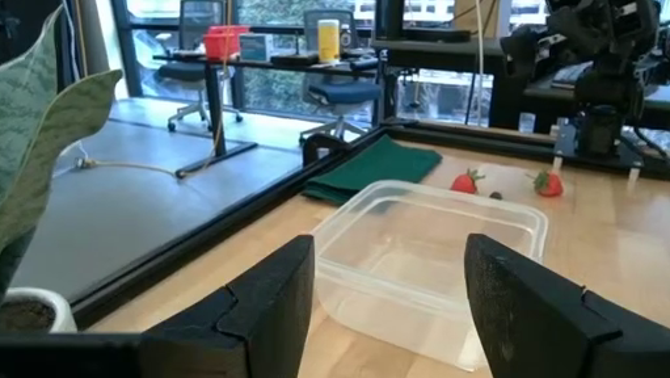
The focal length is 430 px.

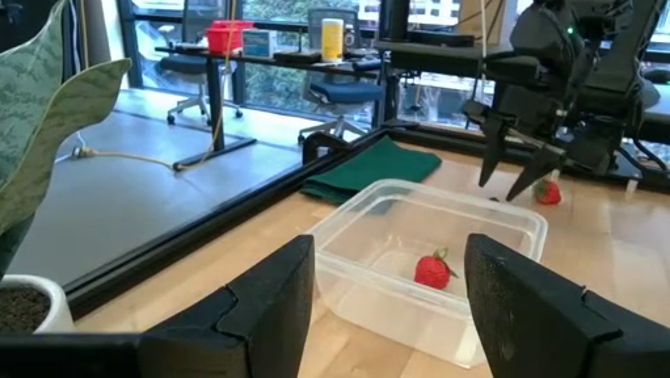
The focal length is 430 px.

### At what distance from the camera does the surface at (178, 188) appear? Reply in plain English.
8 feet or so.

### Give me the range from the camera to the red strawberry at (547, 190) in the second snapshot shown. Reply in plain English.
2 feet or so.

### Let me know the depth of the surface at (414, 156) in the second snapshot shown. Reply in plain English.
That's 2 feet.

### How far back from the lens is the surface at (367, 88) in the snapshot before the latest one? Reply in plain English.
I'd say 9 feet.

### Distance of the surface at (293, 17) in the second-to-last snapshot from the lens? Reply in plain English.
It's 11 feet away.

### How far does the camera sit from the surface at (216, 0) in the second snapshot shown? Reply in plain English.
It's 11 feet away.

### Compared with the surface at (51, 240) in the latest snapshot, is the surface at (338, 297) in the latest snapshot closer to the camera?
yes

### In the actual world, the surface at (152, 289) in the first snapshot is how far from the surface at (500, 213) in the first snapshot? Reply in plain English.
That's roughly 1 foot.

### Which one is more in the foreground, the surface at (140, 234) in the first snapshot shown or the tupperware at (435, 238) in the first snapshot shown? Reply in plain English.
Looks like the tupperware at (435, 238) in the first snapshot shown.

